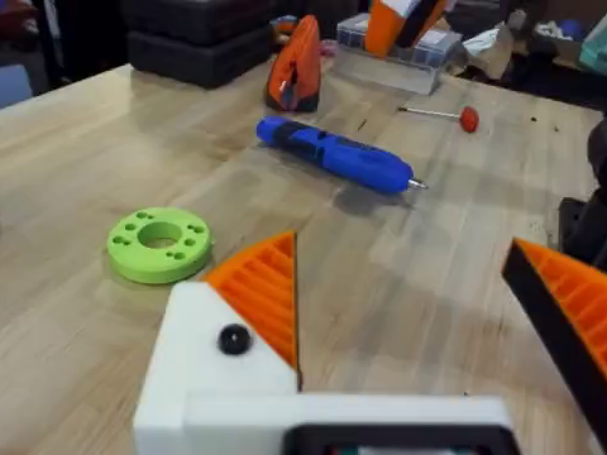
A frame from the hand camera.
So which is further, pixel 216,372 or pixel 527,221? Pixel 527,221.
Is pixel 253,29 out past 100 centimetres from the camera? No.
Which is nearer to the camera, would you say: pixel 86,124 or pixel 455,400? Pixel 455,400.
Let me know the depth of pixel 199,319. 13.8 centimetres.
